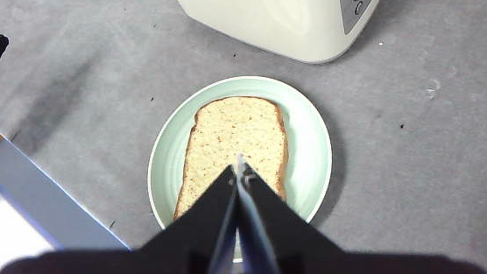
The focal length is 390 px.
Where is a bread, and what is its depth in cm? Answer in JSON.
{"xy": [233, 126], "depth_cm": 43.0}
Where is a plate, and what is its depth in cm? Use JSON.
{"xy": [308, 165], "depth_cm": 40.0}
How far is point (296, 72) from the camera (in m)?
0.471
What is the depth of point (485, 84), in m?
0.395
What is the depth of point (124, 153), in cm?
49.5
